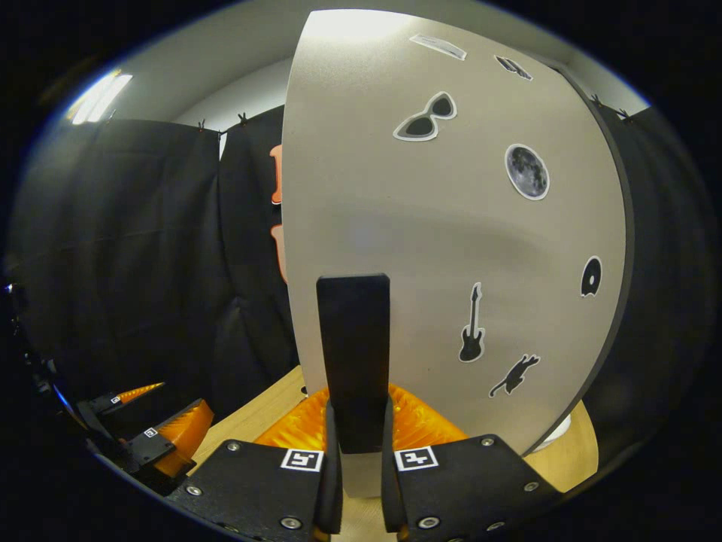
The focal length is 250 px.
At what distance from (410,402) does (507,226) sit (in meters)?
0.145

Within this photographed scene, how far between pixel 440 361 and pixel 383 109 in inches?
8.33

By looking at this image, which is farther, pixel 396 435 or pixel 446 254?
pixel 446 254

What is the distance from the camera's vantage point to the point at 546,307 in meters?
0.158

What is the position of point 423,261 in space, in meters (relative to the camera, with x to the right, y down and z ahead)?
(0.040, -0.007, 0.153)

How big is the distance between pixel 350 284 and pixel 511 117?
7.59 inches

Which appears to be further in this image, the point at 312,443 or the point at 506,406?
the point at 506,406

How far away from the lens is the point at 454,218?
0.148m

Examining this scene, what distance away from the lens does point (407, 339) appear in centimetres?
16.0

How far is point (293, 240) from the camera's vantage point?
146mm

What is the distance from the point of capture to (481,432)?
17.8cm

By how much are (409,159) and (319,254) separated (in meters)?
0.091

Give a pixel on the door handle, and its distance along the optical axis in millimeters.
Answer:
(353, 361), 110 millimeters

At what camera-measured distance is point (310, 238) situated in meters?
0.146

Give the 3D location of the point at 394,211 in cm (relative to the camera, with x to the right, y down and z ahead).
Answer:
(2.1, -4.3, 14.7)

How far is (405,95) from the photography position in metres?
0.129

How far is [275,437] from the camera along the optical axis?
7.5 cm

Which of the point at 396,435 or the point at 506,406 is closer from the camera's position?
the point at 396,435
